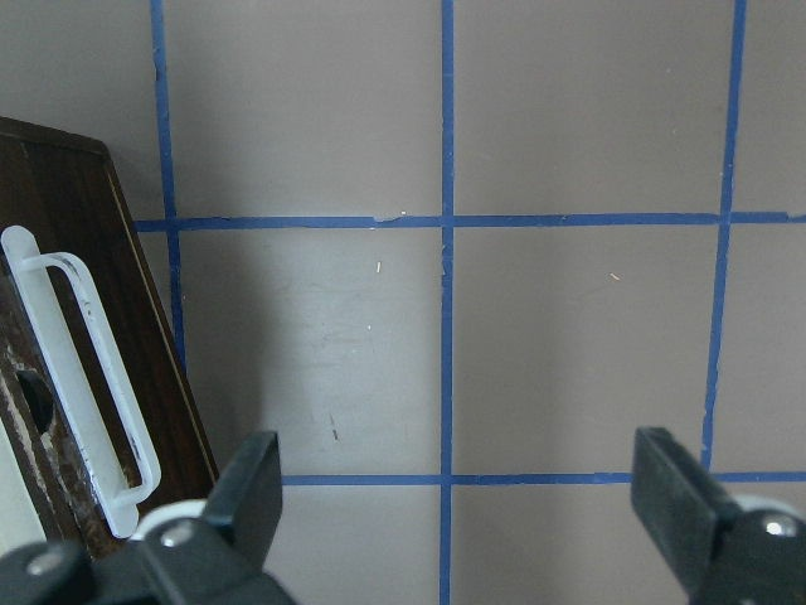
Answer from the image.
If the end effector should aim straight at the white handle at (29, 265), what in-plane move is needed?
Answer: Left by 23.9cm and up by 2.0cm.
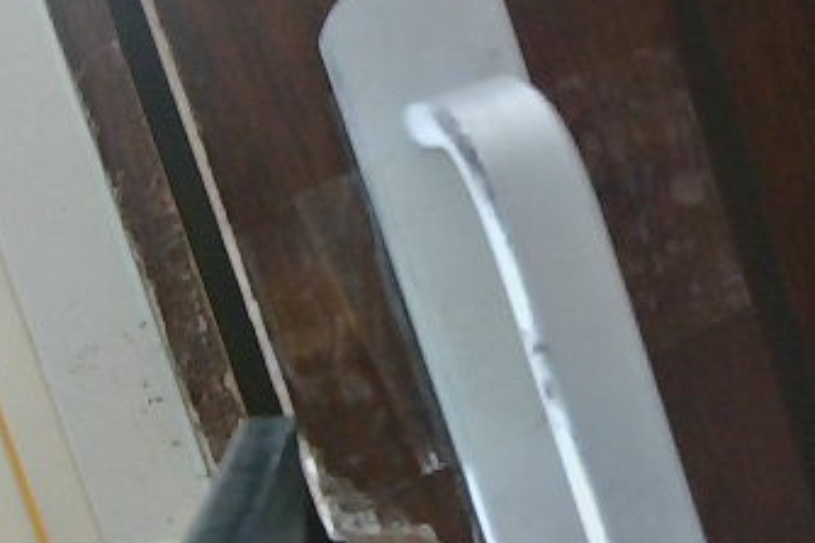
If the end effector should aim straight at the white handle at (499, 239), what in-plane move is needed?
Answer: Left by 1.1cm and up by 2.4cm.
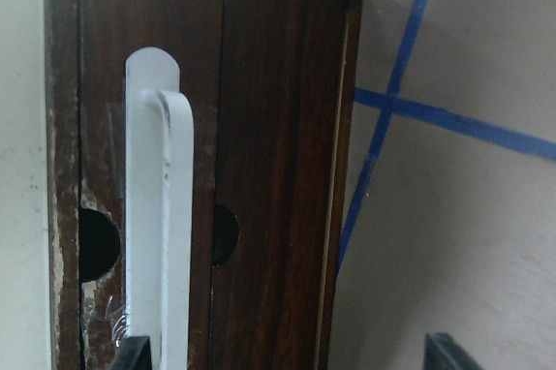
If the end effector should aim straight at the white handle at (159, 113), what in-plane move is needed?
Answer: Left by 6.1cm and up by 8.0cm.
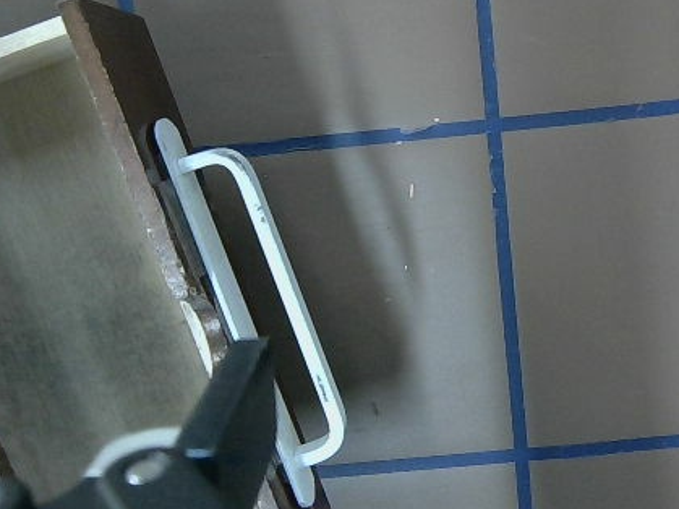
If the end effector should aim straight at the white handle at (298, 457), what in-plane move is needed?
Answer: Left by 8.5cm and down by 14.5cm.
